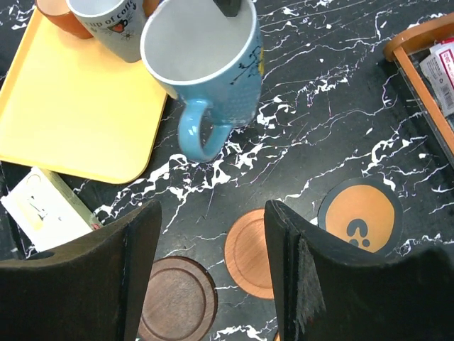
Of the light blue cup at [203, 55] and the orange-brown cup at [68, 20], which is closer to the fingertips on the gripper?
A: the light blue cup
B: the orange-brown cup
A
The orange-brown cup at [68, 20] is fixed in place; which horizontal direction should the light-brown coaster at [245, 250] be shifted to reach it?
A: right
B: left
B
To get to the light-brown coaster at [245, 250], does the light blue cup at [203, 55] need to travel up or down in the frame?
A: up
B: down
B
